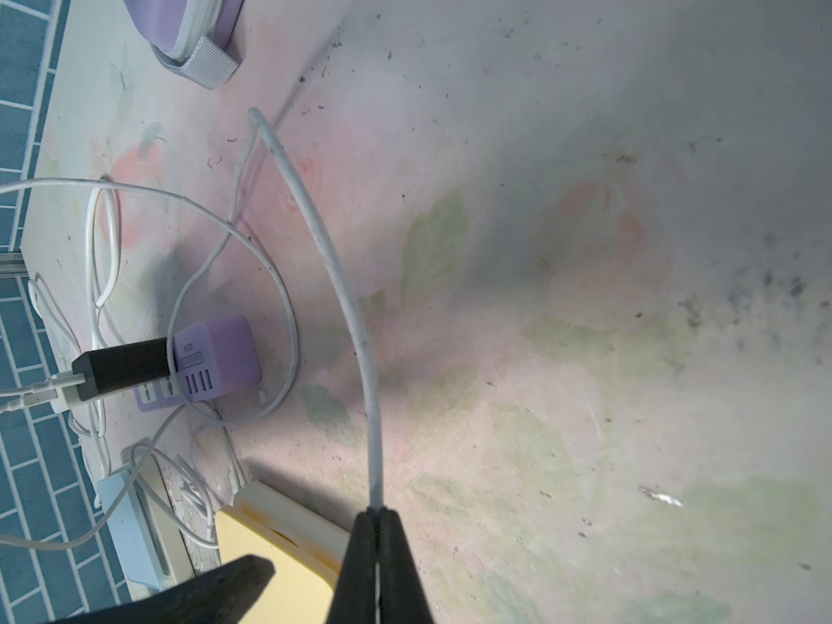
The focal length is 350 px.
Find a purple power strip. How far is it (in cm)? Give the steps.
Location: (213, 348)
Edge pixels: (184, 330), (202, 399)
Size in pixels = √((202 - 184)² + (399 - 330)²) = 71 px
True size ≈ 4.8 cm
Depth = focal length · true size / size in pixels = 350 · 4.8 / 71 = 23.7 cm
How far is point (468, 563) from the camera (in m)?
0.18
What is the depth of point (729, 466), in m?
0.11
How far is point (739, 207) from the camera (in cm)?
10.2
